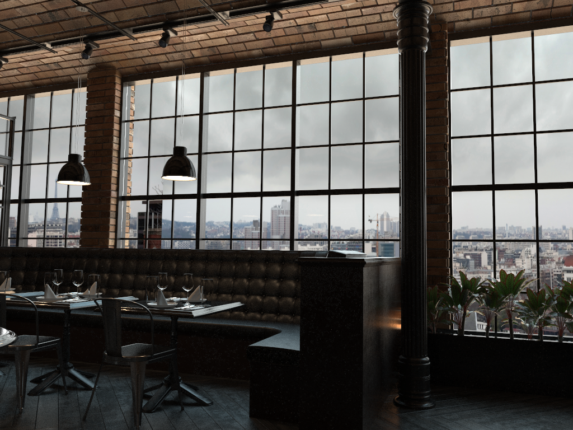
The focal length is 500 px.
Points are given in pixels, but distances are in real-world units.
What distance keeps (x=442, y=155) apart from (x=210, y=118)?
9.42 feet

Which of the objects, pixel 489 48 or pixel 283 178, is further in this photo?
pixel 283 178

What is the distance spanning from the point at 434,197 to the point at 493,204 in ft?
1.96

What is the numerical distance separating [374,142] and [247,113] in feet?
5.31

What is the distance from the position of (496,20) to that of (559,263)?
8.22 ft

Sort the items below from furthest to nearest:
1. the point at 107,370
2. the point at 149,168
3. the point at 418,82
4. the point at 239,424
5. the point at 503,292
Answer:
the point at 149,168 → the point at 107,370 → the point at 503,292 → the point at 418,82 → the point at 239,424

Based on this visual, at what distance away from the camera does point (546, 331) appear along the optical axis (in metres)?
4.76

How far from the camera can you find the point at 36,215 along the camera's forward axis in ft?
23.3

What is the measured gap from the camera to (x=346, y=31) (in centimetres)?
543

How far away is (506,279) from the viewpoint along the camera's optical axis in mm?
4446

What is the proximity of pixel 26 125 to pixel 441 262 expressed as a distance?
239 inches

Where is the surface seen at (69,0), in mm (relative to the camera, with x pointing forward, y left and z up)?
(4975, 2174, 2151)

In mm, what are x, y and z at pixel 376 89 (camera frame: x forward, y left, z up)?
(5524, -1006, 1392)

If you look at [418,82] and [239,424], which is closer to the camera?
[239,424]

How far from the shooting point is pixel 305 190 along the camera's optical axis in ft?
18.7

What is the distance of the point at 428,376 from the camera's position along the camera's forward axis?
3.90 metres

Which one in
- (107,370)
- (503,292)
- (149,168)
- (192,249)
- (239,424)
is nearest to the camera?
(239,424)

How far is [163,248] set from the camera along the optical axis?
18.7 ft

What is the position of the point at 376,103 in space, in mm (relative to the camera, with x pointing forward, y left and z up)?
(5513, -998, 1240)

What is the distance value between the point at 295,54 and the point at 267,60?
0.35 metres

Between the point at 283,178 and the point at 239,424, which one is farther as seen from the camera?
the point at 283,178

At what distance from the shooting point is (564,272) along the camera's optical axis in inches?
187

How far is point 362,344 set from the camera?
3.20 metres
